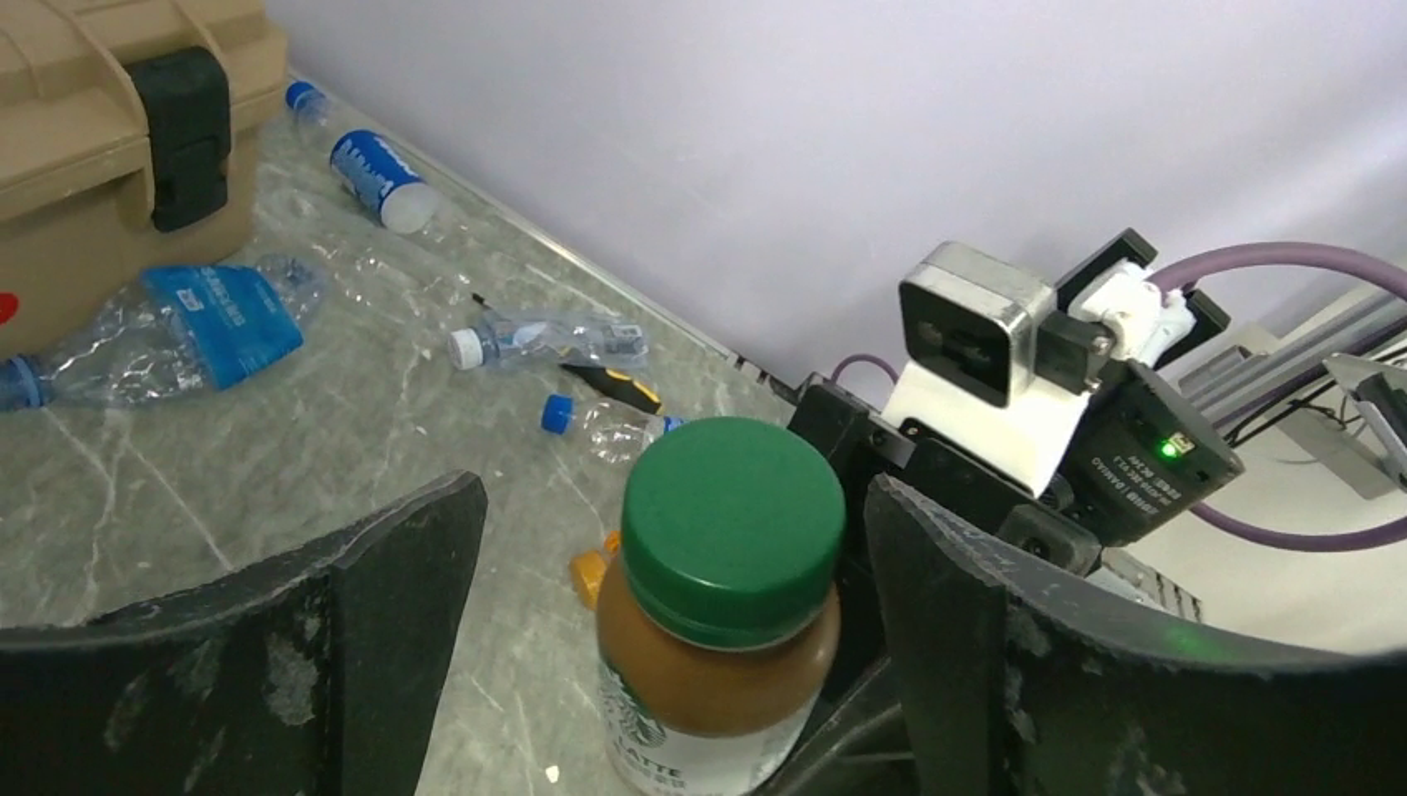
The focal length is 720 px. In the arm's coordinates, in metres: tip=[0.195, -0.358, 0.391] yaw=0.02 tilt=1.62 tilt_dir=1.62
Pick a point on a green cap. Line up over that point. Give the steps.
Green cap: at (735, 501)
Spot straight below the gripper: (672, 486)
Error right in the image ≈ 0.001 m
Error up in the image ≈ -0.019 m
Image right, in the arm's axes = (cos(yaw), sin(yaw)) = (cos(0.02), sin(0.02)) = (1.000, 0.020)
Image up, in the arm's axes = (-sin(yaw), cos(yaw)) = (-0.020, 1.000)
Move = error right × image right + error up × image up = 0.001 × (1.000, 0.020) + (-0.019) × (-0.020, 1.000) = (0.001, -0.019) m
New position = tip + move = (0.195, -0.358) + (0.001, -0.019) = (0.196, -0.377) m
Length of the move = √(0.001² + (-0.019)²) = 0.019 m
Lined up before the move (within 0.02 m)? 0.019 < 0.02, so yes
